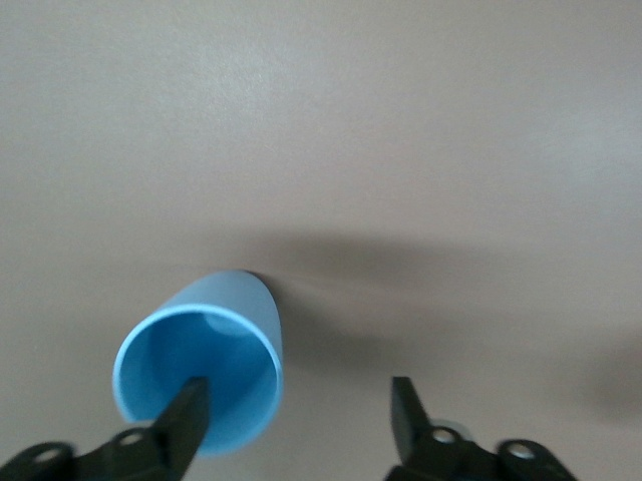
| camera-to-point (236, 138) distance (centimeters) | 24.6 |
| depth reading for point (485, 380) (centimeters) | 29.7 |
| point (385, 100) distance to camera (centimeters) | 24.6 |
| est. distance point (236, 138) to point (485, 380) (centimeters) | 25.4 |
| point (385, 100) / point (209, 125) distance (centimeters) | 11.2 |
